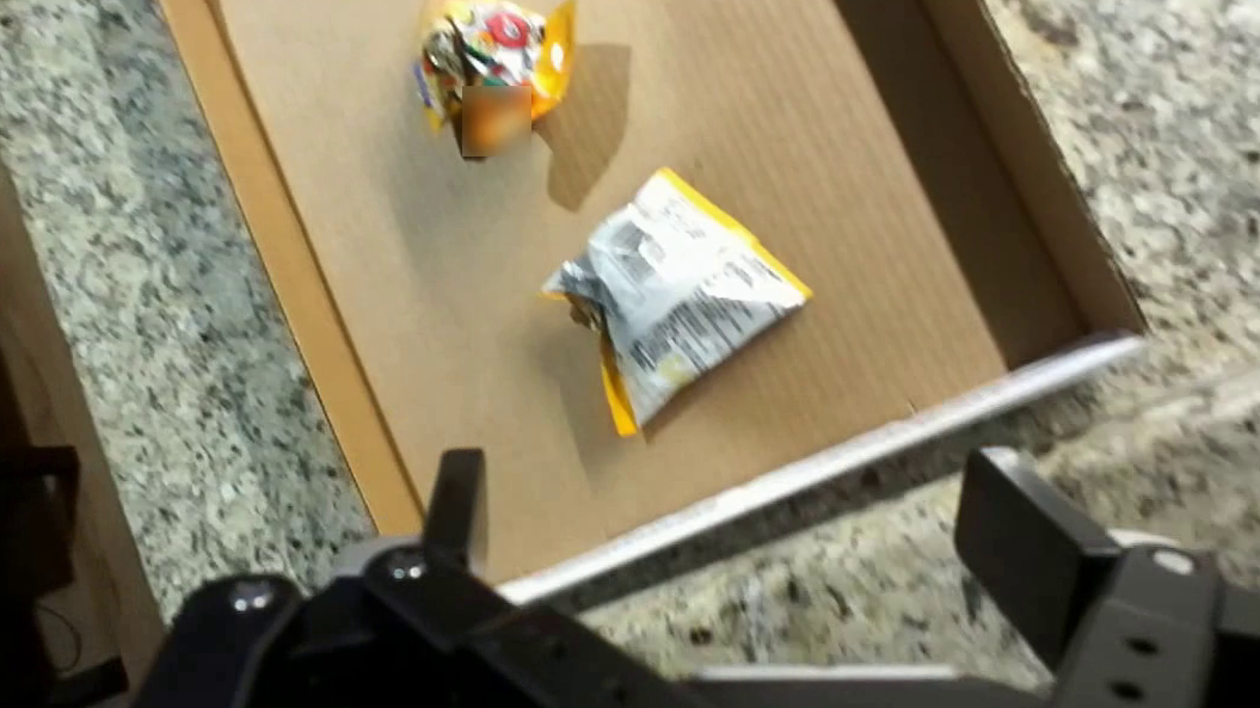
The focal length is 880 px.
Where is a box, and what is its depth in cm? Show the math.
Position in the image: (817, 86)
Edges: (283, 307), (991, 22)
Span in the image = √((991 − 283)² + (307 − 22)²) = 763 px
Physical span ≈ 33.1 cm
Depth = focal length × physical span / span in the image = 880 × 33.1 / 763 = 38.2 cm
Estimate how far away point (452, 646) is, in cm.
9.5
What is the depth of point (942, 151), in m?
0.392
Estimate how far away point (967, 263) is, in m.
0.390
